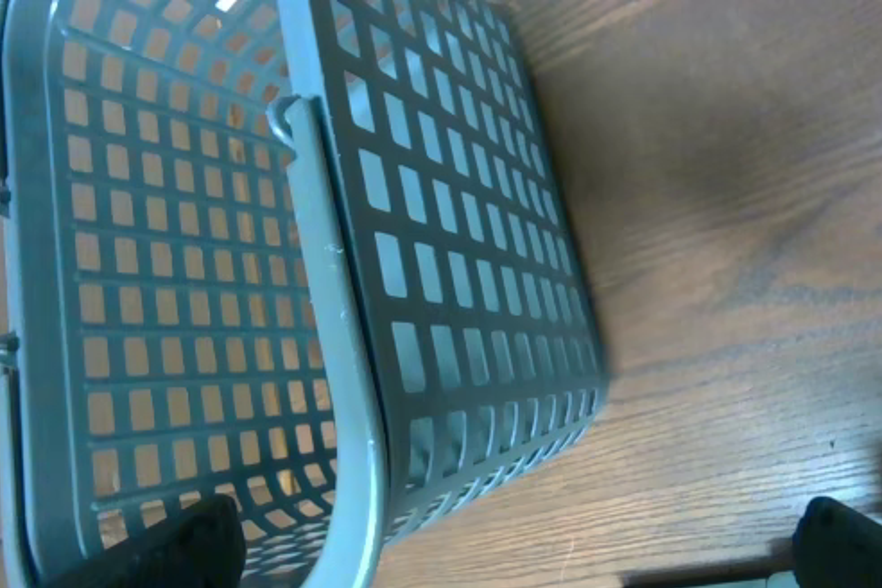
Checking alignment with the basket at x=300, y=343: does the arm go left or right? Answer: left
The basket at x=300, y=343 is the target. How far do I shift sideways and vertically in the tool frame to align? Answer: left 15.5 cm; down 12.6 cm
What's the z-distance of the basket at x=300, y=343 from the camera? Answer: 42.2 cm
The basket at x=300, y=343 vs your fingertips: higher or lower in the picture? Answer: higher
